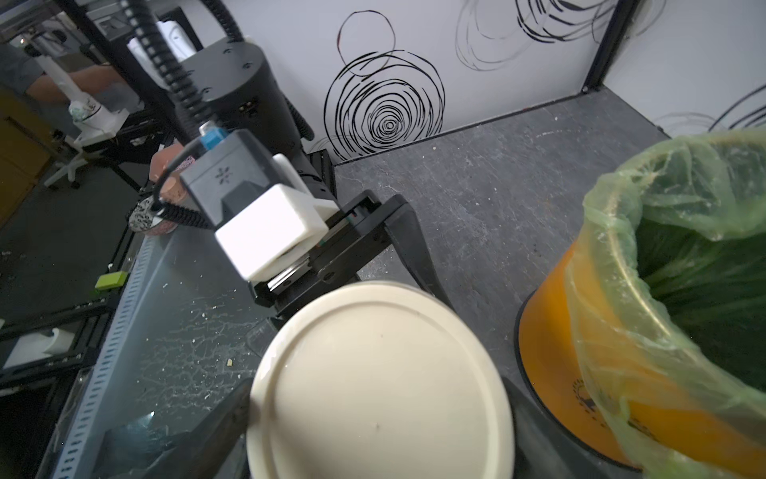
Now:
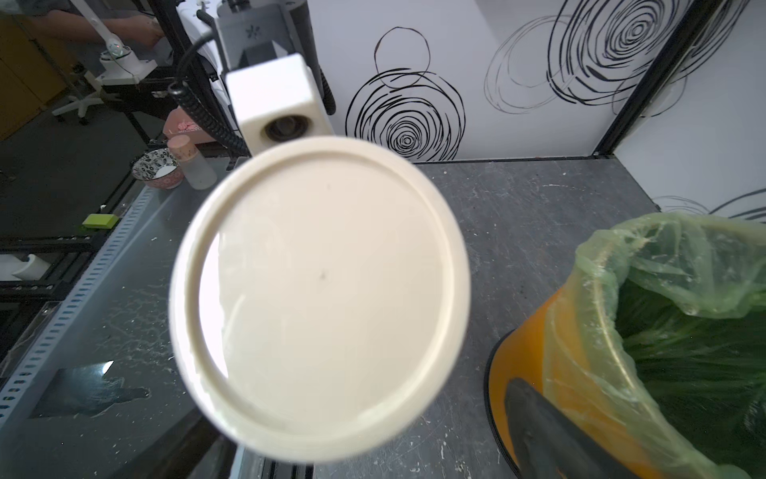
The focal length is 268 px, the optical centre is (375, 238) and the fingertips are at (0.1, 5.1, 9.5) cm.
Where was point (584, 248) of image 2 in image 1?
[591, 198]
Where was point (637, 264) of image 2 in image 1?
[650, 201]
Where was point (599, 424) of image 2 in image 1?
[641, 377]
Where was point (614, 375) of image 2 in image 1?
[647, 326]
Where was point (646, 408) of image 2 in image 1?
[687, 354]
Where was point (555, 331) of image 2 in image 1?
[576, 291]
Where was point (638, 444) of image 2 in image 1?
[685, 391]
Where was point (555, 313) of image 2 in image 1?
[574, 273]
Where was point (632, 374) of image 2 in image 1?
[666, 321]
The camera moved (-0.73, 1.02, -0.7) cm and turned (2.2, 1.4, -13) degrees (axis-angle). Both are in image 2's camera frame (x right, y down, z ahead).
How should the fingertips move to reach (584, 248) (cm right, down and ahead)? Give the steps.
Same point in image 1: (591, 198)
Lens distortion: small
With the camera's turn undone = (591, 198) rotated by (-2.2, -1.4, 13) degrees = (582, 257)
Parallax in y = 257 - 248 = 9 px, too small to triangulate
Estimated depth ~ 23.5 cm
Right of the camera ~ 18.5 cm
Down from the camera ~ 0.9 cm
Offset = (right, down, depth) - fingertips = (18.5, 0.9, 23.5) - (0.1, 5.1, 9.5) = (18.4, -4.2, 14.0) cm
If I closed now, would that point be between the fingertips? no
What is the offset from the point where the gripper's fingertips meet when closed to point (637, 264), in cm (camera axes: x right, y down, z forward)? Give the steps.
Same point in image 1: (650, 201)
Lens distortion: small
With the camera's turn undone = (650, 201) rotated by (-2.2, -1.4, 13) degrees = (637, 273)
Parallax in y = 273 - 264 = 9 px, too small to triangulate
Estimated depth ~ 22.9 cm
Right of the camera ~ 22.6 cm
Down from the camera ~ 2.1 cm
Offset = (right, down, depth) - fingertips = (22.6, 2.1, 22.9) - (0.1, 5.1, 9.5) = (22.5, -3.0, 13.4) cm
If I closed now, would that point be between the fingertips? no
